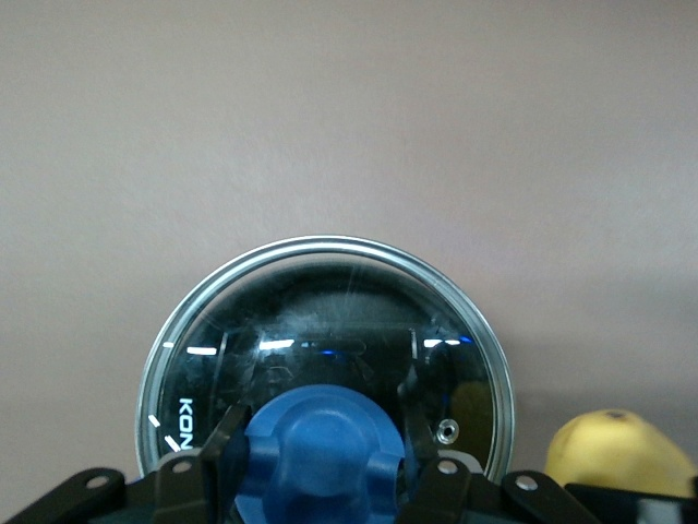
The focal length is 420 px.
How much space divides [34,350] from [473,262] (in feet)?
0.99

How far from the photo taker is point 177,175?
283 mm

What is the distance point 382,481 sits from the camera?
132mm

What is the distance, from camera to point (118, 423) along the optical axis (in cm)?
28.3

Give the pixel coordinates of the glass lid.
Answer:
(327, 328)

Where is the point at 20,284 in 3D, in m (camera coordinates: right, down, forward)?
(-0.224, 0.012, 0.282)

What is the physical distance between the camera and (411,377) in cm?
18.0

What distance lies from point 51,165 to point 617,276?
391 millimetres

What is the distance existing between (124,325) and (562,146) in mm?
320

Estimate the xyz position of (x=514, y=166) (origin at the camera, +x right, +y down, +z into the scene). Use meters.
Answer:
(0.110, -0.068, 0.286)

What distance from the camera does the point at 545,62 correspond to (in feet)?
0.94

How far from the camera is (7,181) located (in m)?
0.28

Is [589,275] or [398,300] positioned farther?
[589,275]

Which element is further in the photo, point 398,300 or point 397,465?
point 398,300

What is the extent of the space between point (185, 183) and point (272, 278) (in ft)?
0.46

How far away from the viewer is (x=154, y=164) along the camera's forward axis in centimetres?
28.2

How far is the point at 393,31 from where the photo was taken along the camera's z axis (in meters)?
0.28

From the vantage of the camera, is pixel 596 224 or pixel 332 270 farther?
pixel 596 224
